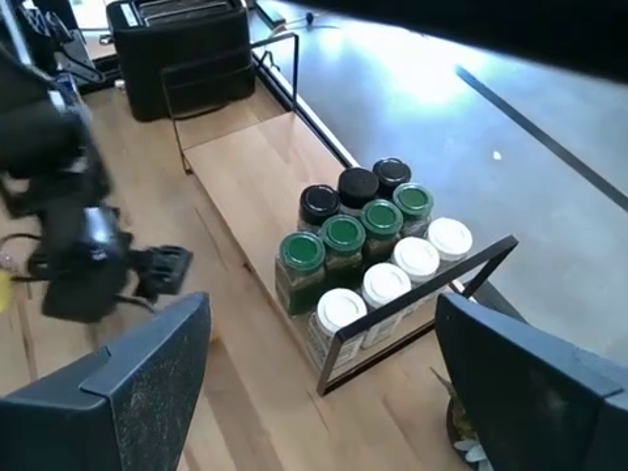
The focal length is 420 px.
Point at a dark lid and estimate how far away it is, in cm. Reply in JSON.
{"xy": [391, 170], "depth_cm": 47.7}
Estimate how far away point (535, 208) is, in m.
1.676
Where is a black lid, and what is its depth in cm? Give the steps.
Pixel: (357, 178)
Edge pixels: (338, 188), (377, 188)
Size in pixels = 377 − 338 = 39 px
True size ≈ 4.2 cm
Distance from the camera = focal length × true size / size in pixels = 420 × 4.2 / 39 = 45.2 cm
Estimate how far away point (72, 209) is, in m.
0.327
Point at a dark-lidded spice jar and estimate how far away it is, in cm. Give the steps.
Pixel: (343, 230)
Edge pixels: (326, 251), (361, 251)
Size in pixels = 361 − 326 = 35 px
True size ≈ 3.5 cm
Distance from the camera = focal length × true size / size in pixels = 420 × 3.5 / 35 = 42.0 cm
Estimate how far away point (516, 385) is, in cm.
7.5
